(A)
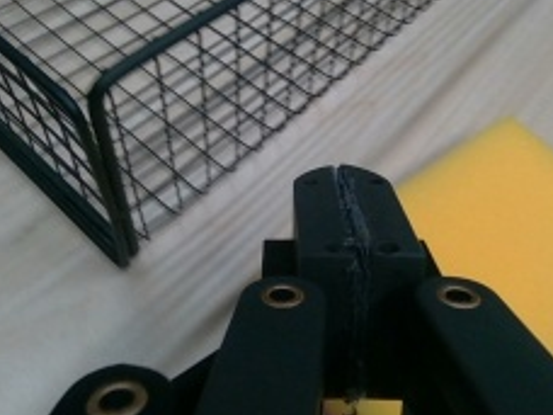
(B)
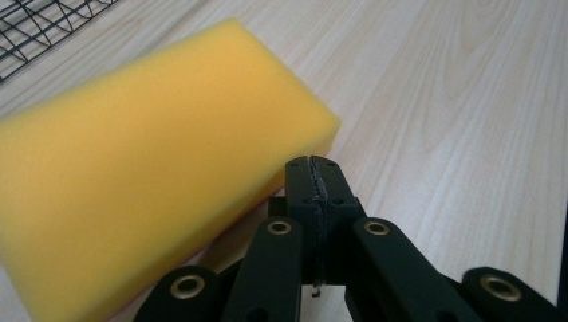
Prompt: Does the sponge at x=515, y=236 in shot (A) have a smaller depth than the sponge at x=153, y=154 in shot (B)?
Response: Nope.

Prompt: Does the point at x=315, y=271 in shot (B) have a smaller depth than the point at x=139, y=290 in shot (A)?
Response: Yep.

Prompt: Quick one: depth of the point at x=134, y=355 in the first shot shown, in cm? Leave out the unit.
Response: 15.8

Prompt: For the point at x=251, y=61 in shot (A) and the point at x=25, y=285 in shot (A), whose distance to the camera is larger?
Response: point at x=251, y=61 in shot (A)

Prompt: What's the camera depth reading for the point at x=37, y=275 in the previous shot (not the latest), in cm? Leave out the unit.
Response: 16.9

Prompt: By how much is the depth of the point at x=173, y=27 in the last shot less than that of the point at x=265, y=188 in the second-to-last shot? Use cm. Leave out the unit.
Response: 3.1

